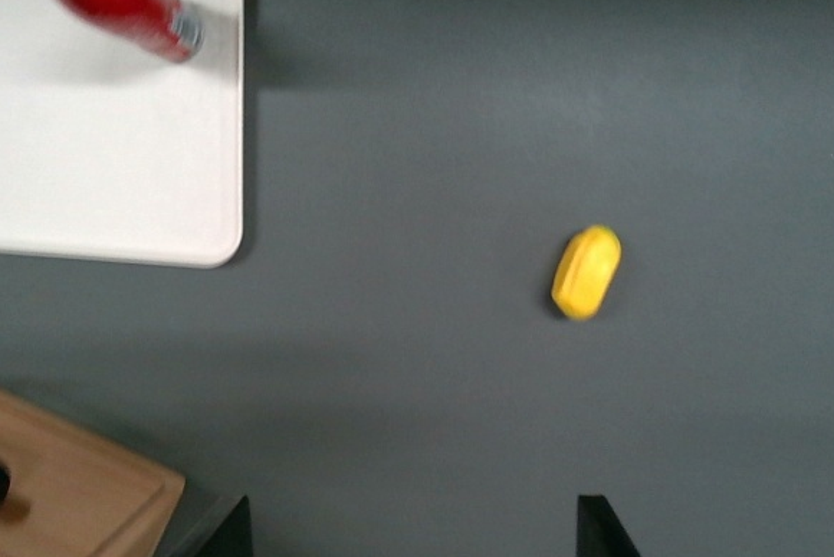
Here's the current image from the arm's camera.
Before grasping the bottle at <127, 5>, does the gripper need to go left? Yes.
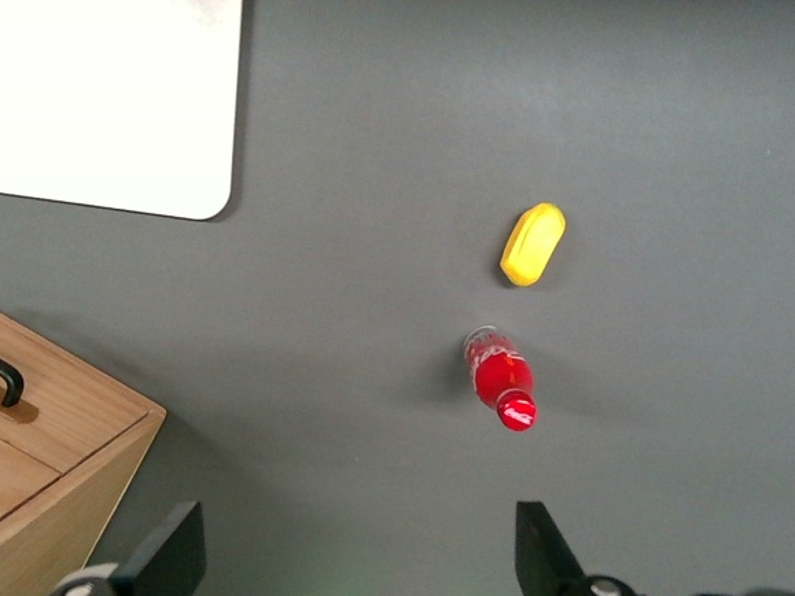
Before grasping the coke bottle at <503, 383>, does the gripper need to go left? No.
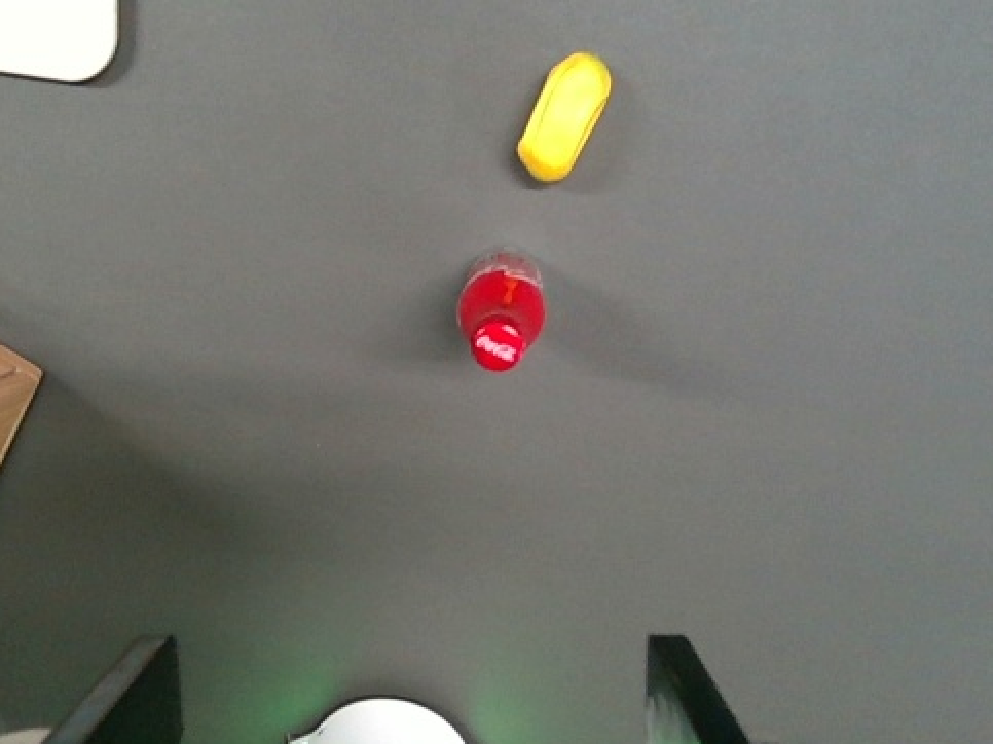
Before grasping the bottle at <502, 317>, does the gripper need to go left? No.
